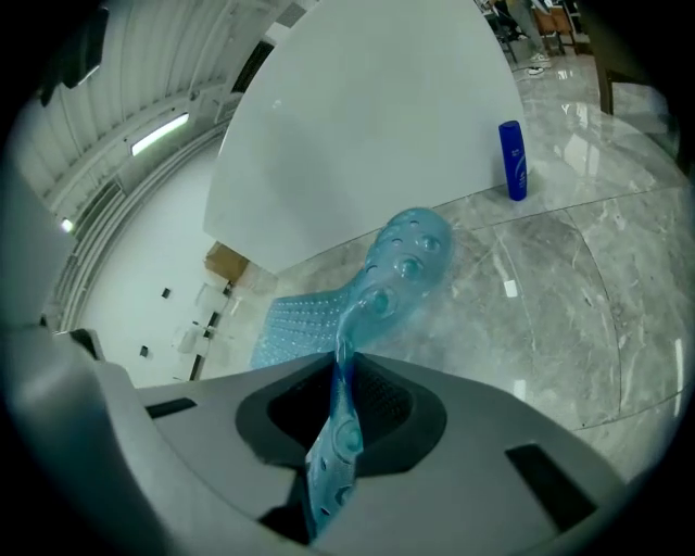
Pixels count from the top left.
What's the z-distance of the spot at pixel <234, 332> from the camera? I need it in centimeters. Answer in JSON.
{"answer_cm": 122.6}

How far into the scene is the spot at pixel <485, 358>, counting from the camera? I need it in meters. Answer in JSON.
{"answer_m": 0.197}

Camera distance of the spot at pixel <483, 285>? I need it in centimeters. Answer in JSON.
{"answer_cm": 25.2}

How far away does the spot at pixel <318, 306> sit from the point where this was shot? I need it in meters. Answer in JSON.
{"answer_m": 0.555}

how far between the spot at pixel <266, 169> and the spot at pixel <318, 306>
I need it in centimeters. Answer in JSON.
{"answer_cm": 47.7}

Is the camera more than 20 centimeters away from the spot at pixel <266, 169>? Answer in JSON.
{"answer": true}

